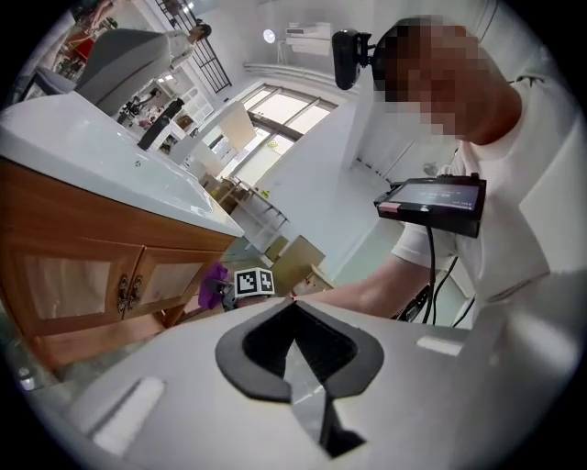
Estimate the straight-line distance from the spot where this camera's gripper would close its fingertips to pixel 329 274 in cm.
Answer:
264.5

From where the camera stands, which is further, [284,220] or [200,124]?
[200,124]

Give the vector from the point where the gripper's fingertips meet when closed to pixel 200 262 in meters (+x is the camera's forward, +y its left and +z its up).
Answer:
(0.294, 0.315, -0.048)

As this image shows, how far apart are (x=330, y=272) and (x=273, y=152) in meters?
3.33

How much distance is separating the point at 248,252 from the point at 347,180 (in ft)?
7.97

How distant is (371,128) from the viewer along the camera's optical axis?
66.63 inches

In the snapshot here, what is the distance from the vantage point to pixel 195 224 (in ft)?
0.96

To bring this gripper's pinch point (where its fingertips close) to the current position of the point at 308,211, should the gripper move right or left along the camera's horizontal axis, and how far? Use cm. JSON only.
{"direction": "right", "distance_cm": 30.6}

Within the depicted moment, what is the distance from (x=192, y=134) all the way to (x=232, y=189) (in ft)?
11.62

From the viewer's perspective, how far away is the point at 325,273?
256.0 cm

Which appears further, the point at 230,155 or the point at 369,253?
the point at 230,155

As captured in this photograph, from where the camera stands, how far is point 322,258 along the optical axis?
2.57 m

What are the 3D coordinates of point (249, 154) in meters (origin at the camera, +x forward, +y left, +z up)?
(3.548, 1.254, 2.221)

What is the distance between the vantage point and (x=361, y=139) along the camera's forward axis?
1894 millimetres

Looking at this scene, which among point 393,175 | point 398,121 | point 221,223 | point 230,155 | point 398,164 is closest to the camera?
point 221,223

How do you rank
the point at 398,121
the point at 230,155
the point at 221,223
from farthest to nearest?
the point at 230,155 > the point at 398,121 > the point at 221,223

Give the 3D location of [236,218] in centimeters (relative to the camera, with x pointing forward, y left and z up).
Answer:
(274.7, 118.0, 28.4)

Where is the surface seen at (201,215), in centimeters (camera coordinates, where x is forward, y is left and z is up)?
(29.7, 22.1, 4.2)

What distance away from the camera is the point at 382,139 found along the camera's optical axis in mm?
1783

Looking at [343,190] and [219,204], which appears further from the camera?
[343,190]

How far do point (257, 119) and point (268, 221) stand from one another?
3.67 metres

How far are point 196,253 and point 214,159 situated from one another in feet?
10.85

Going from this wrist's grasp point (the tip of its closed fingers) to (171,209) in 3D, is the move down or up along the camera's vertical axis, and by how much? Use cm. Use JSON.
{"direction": "up", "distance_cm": 9.8}

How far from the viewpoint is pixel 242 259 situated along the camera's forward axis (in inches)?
72.44

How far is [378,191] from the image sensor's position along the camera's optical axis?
103.29 inches

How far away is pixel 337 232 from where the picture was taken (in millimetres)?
2631

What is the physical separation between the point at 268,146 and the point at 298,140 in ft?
3.28
